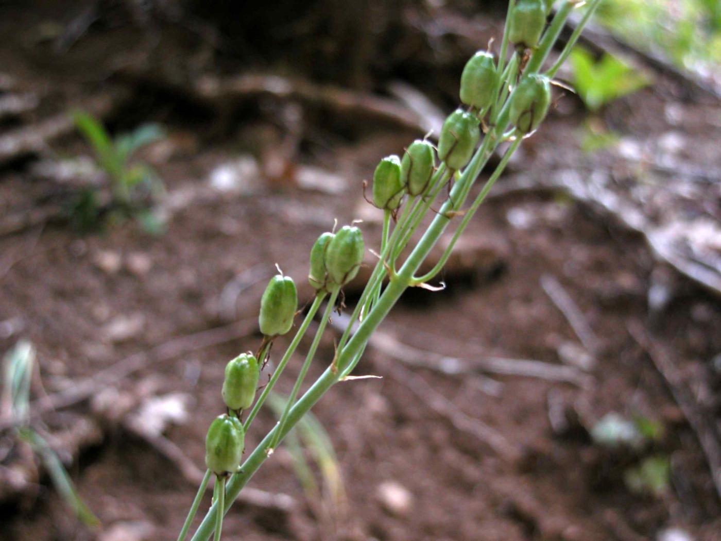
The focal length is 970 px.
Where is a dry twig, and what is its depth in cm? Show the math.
Location: (455, 412)
Edge pixels: (389, 366), (518, 457)
Size in pixels = sqrt((518 - 389)^2 + (457 - 366)^2) = 158 px
True size: about 7.1 cm
Distance from the camera = focal length * true size / size in pixels = 970 * 7.1 / 158 = 43.6 cm
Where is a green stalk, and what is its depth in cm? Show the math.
Location: (305, 366)
Edge pixels: (269, 452), (338, 286)
Size in pixels = sqrt((338 - 269)^2 + (452 - 286)^2) = 180 px
True size: about 3.3 cm
Distance from the camera = focal length * true size / size in pixels = 970 * 3.3 / 180 = 17.8 cm
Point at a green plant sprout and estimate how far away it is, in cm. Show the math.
Location: (120, 174)
Edge pixels: (88, 113), (148, 232)
Size in pixels = sqrt((148 - 88)^2 + (232 - 113)^2) = 133 px
True size: about 7.1 cm
Distance from the camera = focal length * true size / size in pixels = 970 * 7.1 / 133 = 51.8 cm
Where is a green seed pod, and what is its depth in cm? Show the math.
Location: (344, 255)
Edge pixels: (337, 285), (353, 227)
Size in pixels = sqrt((353 - 337)^2 + (285 - 227)^2) = 60 px
True size: about 1.1 cm
Distance from the camera = focal length * true size / size in pixels = 970 * 1.1 / 60 = 17.8 cm
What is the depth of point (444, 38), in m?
0.686
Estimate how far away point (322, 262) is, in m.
0.181
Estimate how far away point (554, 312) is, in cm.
49.4
